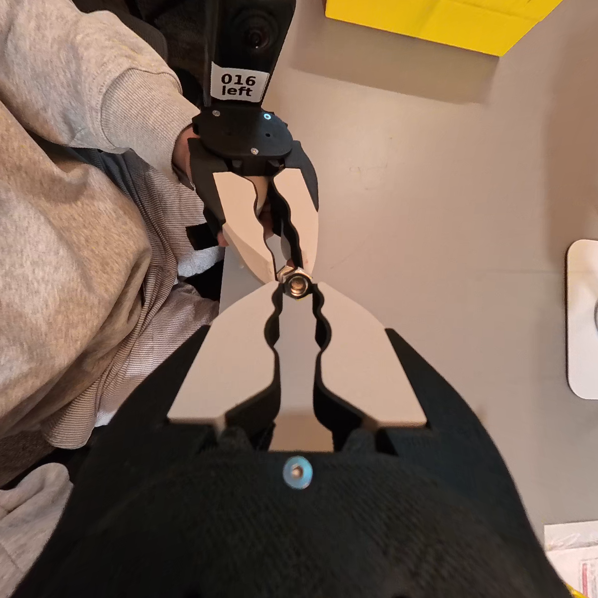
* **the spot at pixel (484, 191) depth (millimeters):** 354
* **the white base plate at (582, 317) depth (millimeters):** 356
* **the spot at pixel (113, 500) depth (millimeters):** 49
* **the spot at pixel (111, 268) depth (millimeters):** 263
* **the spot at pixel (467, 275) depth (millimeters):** 343
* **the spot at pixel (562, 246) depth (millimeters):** 365
